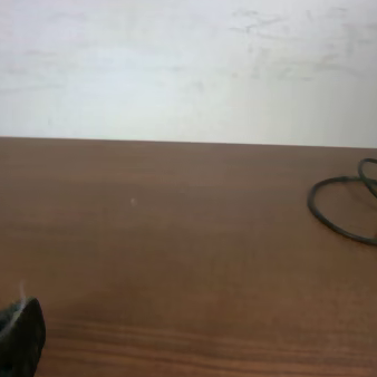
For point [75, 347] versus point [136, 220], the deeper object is point [136, 220].
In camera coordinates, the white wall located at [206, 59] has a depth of fifty-six centimetres.
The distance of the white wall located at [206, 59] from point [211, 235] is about thirty centimetres.
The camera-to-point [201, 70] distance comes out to fifty-seven centimetres.
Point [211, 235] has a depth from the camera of forty centimetres.
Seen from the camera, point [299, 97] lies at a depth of fifty-seven centimetres.
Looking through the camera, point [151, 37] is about fifty-six centimetres away.
